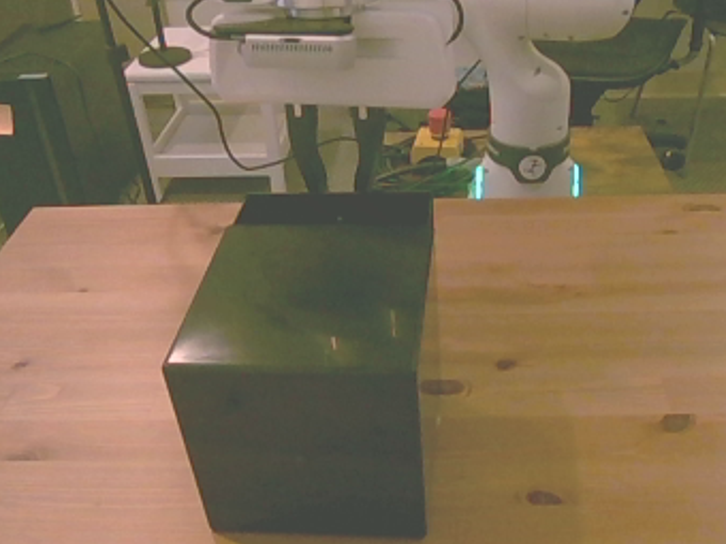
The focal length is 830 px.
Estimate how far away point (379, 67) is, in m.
0.64
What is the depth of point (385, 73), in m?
0.64
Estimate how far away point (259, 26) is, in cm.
64.6
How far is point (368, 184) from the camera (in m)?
0.69
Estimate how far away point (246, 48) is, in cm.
66.4
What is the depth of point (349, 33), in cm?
63.2
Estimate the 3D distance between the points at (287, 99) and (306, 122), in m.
0.03
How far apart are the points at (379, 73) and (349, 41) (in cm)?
3.3
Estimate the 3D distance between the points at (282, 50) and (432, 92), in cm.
12.5
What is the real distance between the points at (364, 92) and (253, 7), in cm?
10.4
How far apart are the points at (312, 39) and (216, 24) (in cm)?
7.7
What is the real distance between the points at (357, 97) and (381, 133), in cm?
3.9
